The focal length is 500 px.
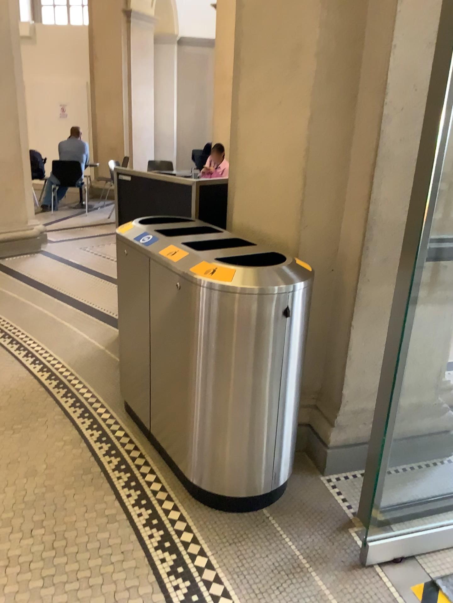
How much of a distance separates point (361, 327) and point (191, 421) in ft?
2.75

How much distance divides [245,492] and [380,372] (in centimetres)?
74

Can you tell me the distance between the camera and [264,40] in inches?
86.9

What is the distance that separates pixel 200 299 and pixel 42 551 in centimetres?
109

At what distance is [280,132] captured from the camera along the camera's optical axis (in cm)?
220

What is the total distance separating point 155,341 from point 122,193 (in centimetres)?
146

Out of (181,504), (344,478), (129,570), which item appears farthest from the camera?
(344,478)

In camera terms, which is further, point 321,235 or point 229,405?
point 321,235

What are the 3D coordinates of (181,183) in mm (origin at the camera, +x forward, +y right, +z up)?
(2906, -264, 671)

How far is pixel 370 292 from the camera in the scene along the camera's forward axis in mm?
2148

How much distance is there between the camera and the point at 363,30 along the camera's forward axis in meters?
1.93

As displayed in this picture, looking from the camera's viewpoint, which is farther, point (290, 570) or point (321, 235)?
point (321, 235)

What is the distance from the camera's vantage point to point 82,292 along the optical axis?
4508 millimetres

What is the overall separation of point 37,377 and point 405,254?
90.3 inches

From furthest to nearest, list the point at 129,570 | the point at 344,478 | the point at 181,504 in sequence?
the point at 344,478, the point at 181,504, the point at 129,570

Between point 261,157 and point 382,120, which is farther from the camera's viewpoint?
point 261,157

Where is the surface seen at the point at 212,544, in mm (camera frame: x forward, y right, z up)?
(1896, -57, -922)

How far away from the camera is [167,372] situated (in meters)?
2.12

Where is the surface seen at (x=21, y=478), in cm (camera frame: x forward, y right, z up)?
(220, -90, -78)

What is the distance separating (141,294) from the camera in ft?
7.25

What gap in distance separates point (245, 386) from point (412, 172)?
104cm

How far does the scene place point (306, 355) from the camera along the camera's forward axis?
2438 mm

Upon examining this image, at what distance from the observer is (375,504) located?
6.65 feet
